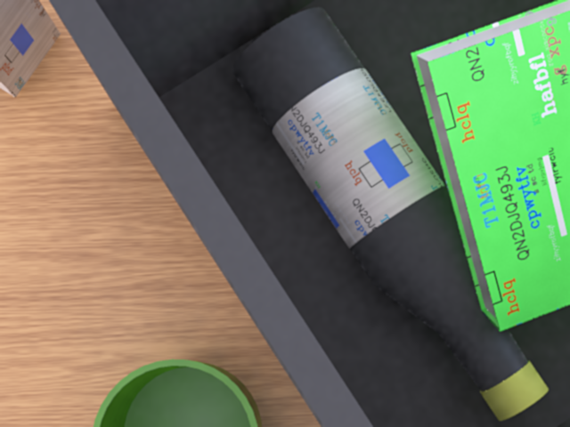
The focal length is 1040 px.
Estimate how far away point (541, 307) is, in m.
0.506
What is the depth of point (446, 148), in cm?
48.8
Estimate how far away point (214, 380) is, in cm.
56.8
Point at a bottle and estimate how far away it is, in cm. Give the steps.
Position in the image: (379, 194)
Edge pixels: (271, 28), (525, 408)
Apparent size = √((525 − 271)² + (408 − 28)²) = 457 px
Actual size ≈ 23.1 cm
Distance from the camera = focal length × actual size / apparent size = 1040 × 23.1 / 457 = 52.6 cm
